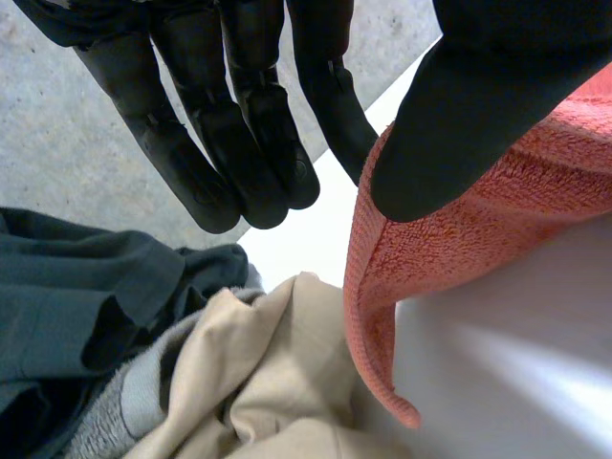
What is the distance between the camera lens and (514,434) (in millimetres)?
156

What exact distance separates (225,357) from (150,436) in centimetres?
5.0

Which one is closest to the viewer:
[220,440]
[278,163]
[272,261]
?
[278,163]

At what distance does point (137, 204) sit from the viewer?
0.558 meters

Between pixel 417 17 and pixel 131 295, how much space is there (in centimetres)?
63.8

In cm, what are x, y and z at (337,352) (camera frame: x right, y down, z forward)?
(1.7, 6.9, 21.5)

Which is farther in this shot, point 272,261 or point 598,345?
point 272,261

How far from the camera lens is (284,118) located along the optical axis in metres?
0.133

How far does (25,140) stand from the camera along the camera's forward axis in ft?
1.605

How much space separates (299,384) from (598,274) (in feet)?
0.510

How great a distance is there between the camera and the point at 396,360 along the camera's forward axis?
220 millimetres

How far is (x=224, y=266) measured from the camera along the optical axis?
13.78 inches

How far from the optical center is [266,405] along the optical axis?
19.6 cm

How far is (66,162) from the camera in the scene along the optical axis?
0.511 m

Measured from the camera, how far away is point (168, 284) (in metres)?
0.282

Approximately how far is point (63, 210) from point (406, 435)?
0.536m

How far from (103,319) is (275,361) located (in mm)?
105

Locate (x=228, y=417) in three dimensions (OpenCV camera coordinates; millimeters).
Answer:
(-42, 99, 199)

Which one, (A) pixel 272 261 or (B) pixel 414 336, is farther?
(A) pixel 272 261

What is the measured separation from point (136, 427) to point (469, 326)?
18.0 centimetres

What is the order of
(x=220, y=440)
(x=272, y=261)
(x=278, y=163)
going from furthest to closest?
(x=272, y=261) → (x=220, y=440) → (x=278, y=163)

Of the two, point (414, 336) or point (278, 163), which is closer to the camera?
point (278, 163)

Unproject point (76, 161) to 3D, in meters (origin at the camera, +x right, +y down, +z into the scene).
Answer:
(-0.319, -0.099, 0.514)
